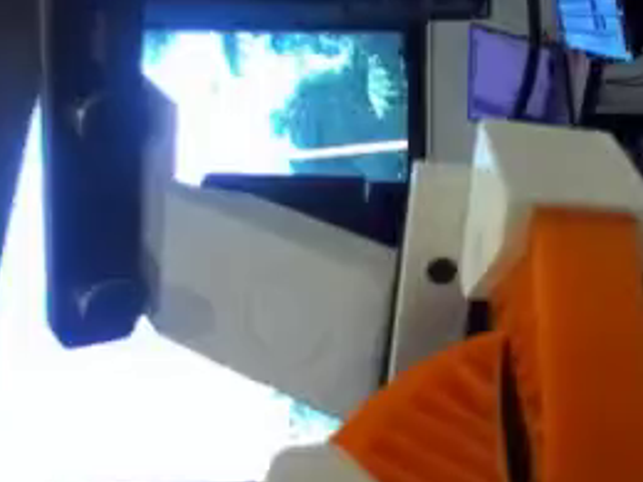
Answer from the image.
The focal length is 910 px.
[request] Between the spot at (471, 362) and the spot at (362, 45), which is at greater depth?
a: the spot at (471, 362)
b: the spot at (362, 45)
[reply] b: the spot at (362, 45)
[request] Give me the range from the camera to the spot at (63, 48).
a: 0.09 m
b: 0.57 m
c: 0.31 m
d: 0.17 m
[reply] c: 0.31 m
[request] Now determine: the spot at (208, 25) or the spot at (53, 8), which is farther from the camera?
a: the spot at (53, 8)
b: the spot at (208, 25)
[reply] b: the spot at (208, 25)
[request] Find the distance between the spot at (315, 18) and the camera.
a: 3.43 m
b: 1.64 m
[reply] a: 3.43 m
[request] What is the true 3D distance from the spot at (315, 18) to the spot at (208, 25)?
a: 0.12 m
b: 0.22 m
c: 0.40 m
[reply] c: 0.40 m
